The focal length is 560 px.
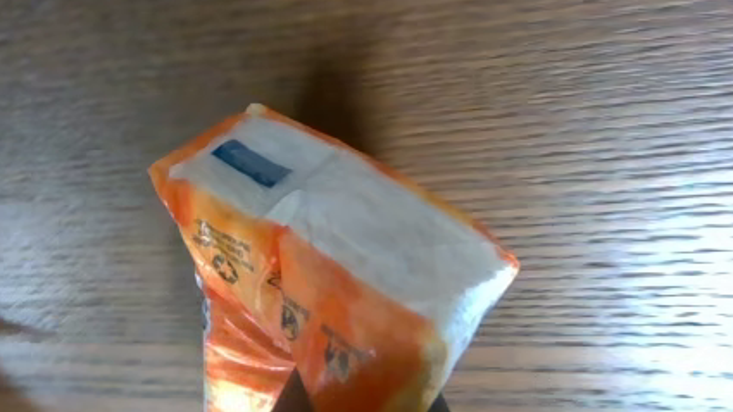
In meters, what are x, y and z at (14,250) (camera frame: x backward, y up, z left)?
(-0.126, -0.010, 0.081)

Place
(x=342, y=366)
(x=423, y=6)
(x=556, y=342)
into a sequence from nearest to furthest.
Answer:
(x=342, y=366) < (x=423, y=6) < (x=556, y=342)

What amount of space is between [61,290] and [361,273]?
9.6 cm

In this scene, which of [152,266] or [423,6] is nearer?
[423,6]

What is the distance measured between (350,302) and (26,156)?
0.087m

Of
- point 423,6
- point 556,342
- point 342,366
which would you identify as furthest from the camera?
point 556,342

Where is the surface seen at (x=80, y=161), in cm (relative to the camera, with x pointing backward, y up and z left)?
(-11.3, 0.9, 5.9)

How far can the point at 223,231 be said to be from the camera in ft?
0.255

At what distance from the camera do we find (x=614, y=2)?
0.289ft

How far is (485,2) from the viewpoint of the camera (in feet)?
0.296

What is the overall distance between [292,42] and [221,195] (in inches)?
1.37

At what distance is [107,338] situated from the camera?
136 mm

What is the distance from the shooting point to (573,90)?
0.095 m

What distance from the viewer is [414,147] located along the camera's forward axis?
0.104m

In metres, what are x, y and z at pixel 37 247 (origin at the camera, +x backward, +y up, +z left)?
(-0.125, -0.009, 0.075)

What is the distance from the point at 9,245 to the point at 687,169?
0.465 ft

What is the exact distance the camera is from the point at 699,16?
88 millimetres

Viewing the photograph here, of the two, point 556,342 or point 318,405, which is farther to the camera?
point 556,342

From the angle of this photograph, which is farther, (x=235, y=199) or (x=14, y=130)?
(x=14, y=130)

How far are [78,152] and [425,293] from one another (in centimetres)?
8.3

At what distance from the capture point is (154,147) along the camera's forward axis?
0.110 metres

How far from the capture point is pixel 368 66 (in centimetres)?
9.7
